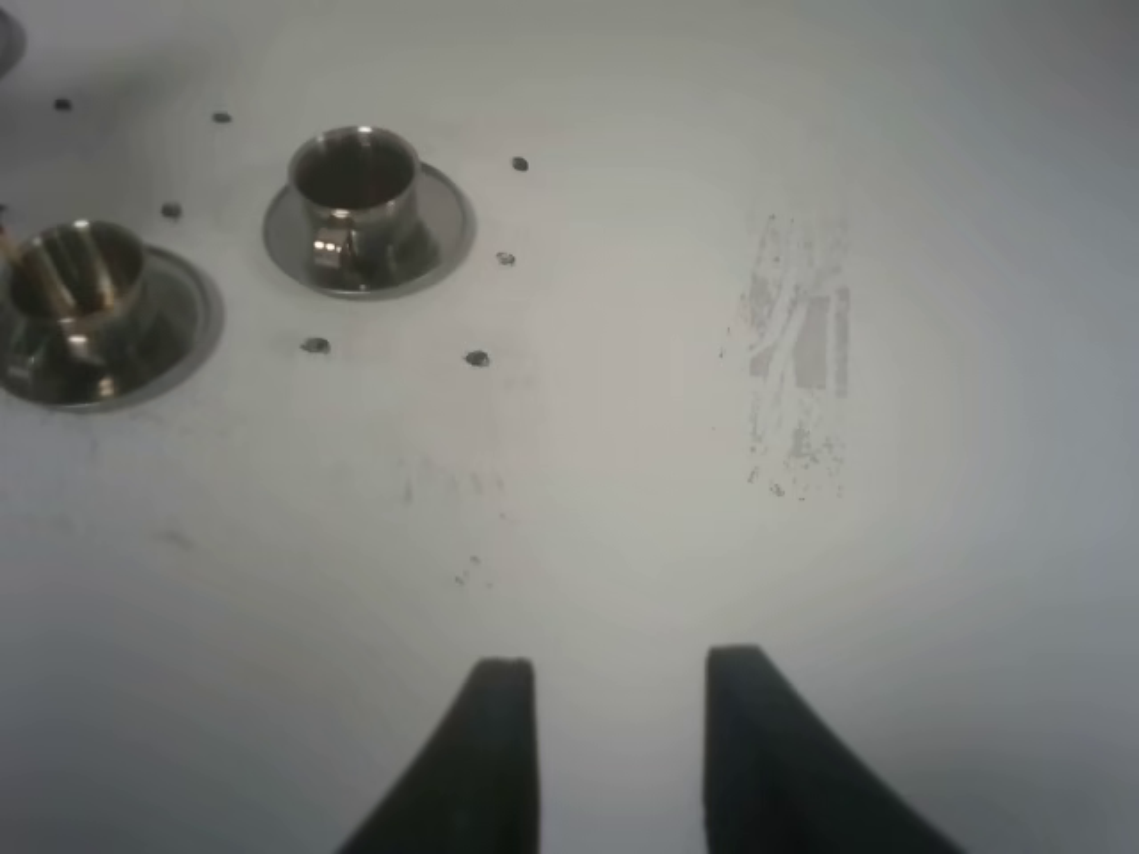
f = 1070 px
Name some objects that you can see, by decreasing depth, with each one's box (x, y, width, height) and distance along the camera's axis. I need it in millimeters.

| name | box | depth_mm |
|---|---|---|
| metal saucer | [263, 164, 212, 135] | 498 |
| metal cup | [288, 126, 134, 148] | 480 |
| metal saucer | [0, 247, 222, 164] | 459 |
| metal cup | [9, 221, 146, 147] | 449 |

